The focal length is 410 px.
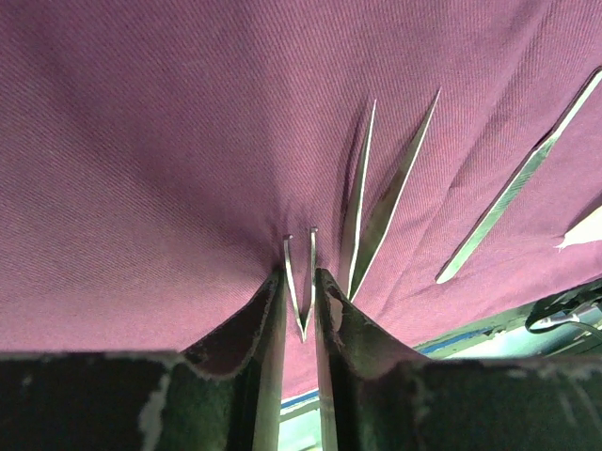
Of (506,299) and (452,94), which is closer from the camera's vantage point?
(452,94)

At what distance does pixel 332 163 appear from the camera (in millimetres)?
106

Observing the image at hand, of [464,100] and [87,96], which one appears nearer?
[87,96]

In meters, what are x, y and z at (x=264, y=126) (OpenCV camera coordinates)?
(-0.008, -0.022, 0.088)

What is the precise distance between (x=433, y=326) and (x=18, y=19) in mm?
283

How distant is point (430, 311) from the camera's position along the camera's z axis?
0.254 m

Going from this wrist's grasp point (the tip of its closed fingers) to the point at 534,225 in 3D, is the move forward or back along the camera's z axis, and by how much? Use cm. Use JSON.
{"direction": "forward", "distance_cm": 5.2}

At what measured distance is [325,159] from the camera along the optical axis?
10.4 centimetres

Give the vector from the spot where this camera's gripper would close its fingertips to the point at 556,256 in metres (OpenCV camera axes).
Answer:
(0.166, 0.001, 0.111)

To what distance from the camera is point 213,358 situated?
0.073 meters

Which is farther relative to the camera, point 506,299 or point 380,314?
point 506,299

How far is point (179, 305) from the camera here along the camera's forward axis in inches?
5.34

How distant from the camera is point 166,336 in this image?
0.150 m

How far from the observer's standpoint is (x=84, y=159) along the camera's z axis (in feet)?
0.257

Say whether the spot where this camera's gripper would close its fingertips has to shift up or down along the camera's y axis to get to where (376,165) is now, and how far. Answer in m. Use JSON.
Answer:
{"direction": "up", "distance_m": 0.036}

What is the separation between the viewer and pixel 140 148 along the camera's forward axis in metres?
0.081

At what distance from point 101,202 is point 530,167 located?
0.144 metres

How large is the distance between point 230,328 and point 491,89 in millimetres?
89

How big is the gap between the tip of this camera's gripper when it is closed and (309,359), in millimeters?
103

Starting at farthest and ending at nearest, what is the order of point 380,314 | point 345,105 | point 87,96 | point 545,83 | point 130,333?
point 380,314, point 130,333, point 545,83, point 345,105, point 87,96

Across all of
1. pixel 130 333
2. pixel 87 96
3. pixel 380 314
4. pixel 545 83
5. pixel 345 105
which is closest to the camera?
pixel 87 96

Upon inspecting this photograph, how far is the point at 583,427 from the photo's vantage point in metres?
0.030

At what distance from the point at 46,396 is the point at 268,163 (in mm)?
73

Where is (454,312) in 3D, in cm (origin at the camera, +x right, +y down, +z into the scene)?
(10.6, 6.0, 27.9)

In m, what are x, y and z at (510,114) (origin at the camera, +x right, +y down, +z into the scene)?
(0.061, -0.033, 0.118)

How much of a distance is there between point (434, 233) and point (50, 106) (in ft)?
0.451
